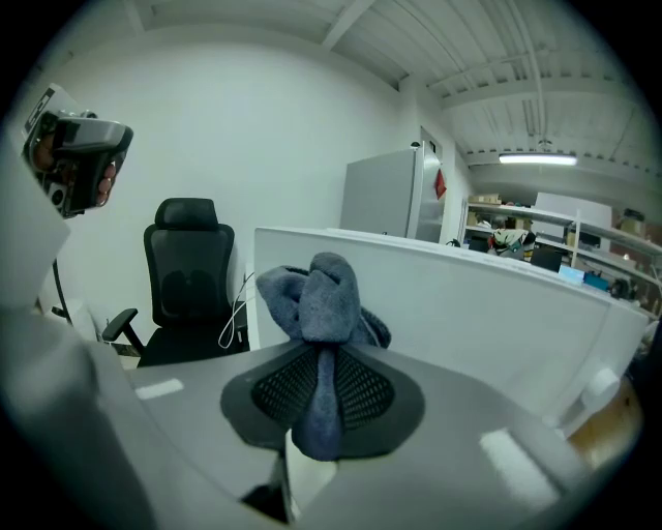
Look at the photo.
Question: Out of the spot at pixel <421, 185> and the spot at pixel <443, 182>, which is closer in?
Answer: spot at pixel <421, 185>

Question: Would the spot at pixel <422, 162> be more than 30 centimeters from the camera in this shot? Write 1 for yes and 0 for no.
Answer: 1

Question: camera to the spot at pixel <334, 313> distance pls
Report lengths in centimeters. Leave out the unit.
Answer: 9.6

